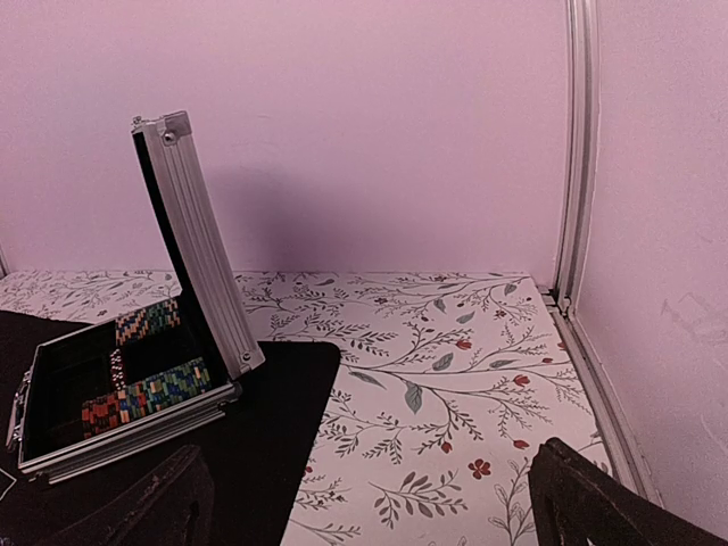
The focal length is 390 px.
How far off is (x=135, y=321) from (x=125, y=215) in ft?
0.921

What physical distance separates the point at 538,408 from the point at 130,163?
633 millimetres

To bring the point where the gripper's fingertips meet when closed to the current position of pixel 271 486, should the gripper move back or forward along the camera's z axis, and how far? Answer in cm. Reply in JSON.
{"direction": "forward", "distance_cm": 14.2}

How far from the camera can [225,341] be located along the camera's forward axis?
0.277 meters

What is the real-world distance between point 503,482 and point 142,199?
61.0cm

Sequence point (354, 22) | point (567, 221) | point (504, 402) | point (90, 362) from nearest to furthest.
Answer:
1. point (504, 402)
2. point (90, 362)
3. point (354, 22)
4. point (567, 221)

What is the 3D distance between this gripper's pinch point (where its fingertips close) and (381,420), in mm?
209

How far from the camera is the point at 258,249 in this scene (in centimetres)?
55.0

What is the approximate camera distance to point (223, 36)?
0.423 meters

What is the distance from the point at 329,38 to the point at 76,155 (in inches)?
18.99

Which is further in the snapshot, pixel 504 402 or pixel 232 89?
pixel 232 89

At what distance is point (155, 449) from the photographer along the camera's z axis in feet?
0.848

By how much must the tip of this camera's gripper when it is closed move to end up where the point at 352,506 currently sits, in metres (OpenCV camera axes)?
(-0.011, 0.101, 0.127)

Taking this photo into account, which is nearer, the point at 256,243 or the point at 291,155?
the point at 291,155

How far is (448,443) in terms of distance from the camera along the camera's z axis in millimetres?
265

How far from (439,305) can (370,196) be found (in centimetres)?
16.5

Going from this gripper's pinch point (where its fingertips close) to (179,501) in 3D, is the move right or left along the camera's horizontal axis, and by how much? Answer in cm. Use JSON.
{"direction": "left", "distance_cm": 4.8}

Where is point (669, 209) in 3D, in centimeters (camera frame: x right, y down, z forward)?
(25.2, -5.1, 25.1)

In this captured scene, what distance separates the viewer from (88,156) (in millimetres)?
525

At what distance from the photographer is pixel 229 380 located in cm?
29.6

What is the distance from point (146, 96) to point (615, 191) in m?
0.629

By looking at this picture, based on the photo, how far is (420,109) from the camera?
0.436 meters

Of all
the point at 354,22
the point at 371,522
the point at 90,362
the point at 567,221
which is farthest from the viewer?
the point at 567,221

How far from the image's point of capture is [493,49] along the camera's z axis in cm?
39.0

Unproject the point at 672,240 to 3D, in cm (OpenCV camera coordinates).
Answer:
(25.1, -2.5, 24.8)

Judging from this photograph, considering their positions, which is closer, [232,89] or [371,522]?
[371,522]

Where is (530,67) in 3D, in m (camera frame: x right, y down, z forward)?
(0.196, -0.243, 0.391)
